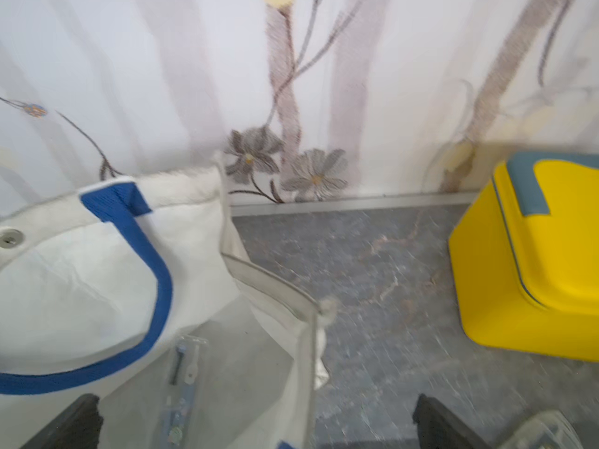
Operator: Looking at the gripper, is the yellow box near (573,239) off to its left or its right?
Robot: Right for the yellow box near (573,239).
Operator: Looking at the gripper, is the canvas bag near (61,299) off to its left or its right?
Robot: Left for the canvas bag near (61,299).
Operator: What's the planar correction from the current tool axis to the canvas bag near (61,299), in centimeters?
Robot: Move the gripper 16.3 cm left and 7.5 cm down.
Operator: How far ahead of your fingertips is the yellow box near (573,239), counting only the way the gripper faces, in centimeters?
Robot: About 16.2 cm.
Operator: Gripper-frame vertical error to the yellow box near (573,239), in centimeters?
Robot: You'd move 3.0 cm down.
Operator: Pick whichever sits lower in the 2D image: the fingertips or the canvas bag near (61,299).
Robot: In the 2D image, the fingertips appear lower than the canvas bag near (61,299).
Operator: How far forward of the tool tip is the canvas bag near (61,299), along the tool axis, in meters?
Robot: About 0.147 m along the axis.
